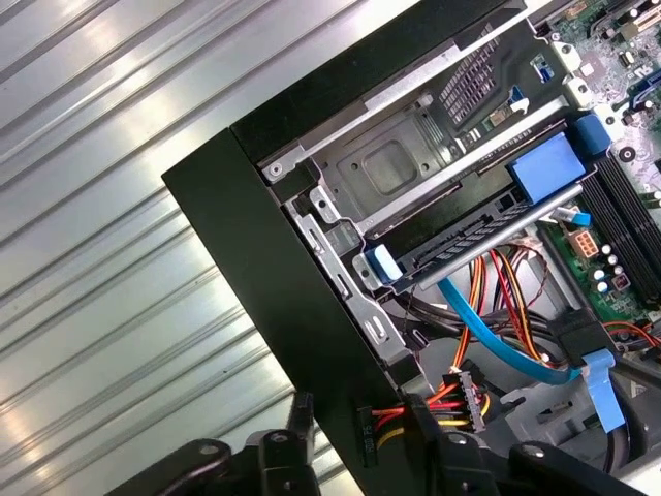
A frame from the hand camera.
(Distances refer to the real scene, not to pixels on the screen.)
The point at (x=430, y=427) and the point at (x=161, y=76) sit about 34.4 centimetres from each other.
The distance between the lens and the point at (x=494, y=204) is 18.2 centimetres.
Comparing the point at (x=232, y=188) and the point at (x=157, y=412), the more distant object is the point at (x=157, y=412).
